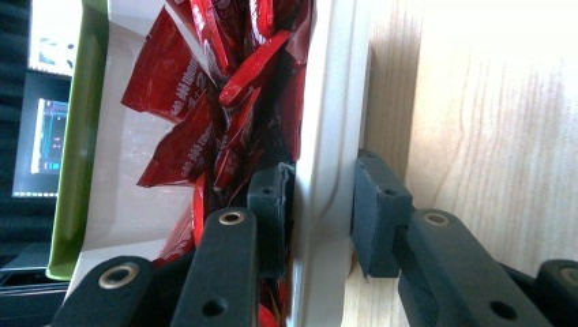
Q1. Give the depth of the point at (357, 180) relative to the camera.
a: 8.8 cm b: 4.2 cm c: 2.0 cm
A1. a

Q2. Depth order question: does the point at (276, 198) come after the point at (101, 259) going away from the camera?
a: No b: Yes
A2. a

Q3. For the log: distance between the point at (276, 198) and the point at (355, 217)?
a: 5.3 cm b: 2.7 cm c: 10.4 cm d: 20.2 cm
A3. b

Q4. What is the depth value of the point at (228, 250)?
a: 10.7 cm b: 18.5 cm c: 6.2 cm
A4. c

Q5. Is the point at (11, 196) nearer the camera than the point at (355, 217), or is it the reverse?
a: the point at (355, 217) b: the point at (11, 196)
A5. a

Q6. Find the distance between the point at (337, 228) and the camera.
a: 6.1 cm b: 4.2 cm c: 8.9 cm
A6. c

